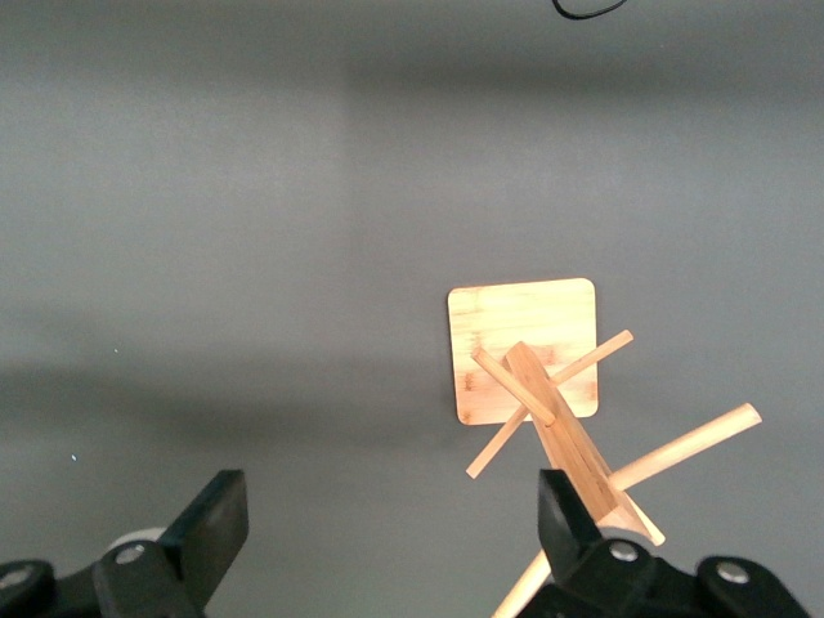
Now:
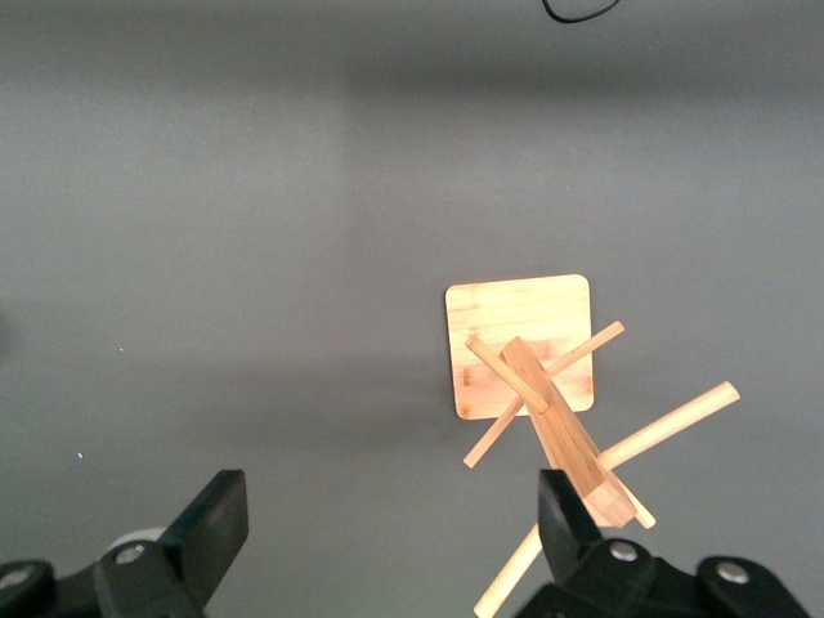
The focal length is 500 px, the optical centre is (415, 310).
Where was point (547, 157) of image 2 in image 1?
[554, 158]
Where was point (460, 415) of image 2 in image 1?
[461, 420]
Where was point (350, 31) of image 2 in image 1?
[352, 26]
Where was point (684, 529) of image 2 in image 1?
[688, 537]
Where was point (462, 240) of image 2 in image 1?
[466, 241]
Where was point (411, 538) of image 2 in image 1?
[410, 544]
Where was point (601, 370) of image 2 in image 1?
[607, 376]
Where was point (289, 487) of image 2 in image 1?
[286, 492]
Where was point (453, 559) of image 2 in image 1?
[453, 565]
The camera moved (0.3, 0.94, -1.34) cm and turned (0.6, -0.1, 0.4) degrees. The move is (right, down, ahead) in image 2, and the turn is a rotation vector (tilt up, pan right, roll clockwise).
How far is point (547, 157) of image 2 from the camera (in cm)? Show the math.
In image 1: (554, 158)
Lens distortion: small
Without the rotation = (554, 158) rotated by (-0.6, 0.1, -0.4) degrees = (553, 163)
Disparity in x = 553 - 547 = 6 px, too small to triangulate
Depth: about 55.1 cm
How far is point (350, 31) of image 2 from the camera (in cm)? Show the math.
In image 1: (352, 26)
Lens distortion: small
Without the rotation = (352, 26) rotated by (-0.6, 0.1, -0.4) degrees = (351, 33)
Disparity in y = 33 - 31 = 2 px, too small to triangulate
Depth: about 54.1 cm
